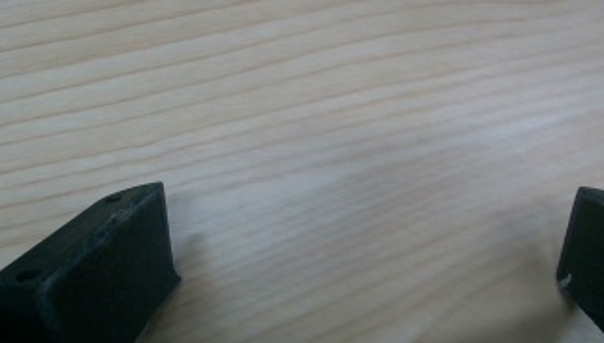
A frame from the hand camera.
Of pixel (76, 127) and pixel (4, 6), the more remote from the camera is pixel (4, 6).
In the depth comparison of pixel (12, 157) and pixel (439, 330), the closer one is pixel (439, 330).
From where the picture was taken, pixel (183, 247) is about 10 centimetres away.
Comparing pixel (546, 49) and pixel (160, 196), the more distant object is pixel (546, 49).
